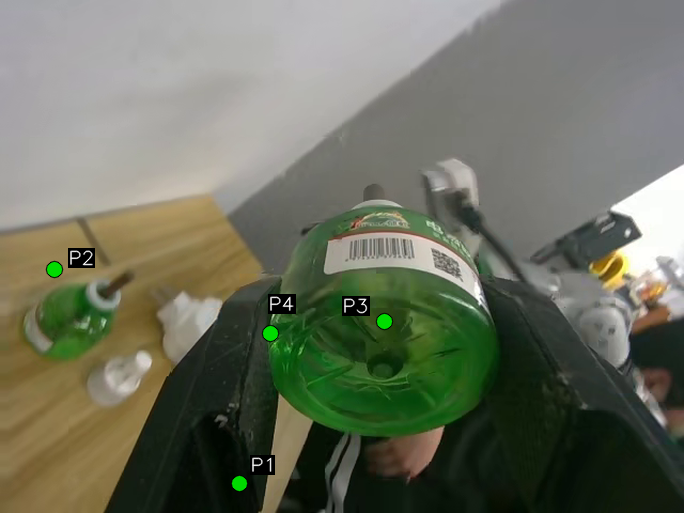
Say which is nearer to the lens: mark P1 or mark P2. Mark P1
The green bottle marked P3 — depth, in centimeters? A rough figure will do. 7 centimeters
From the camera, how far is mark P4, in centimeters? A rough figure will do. 8 centimeters
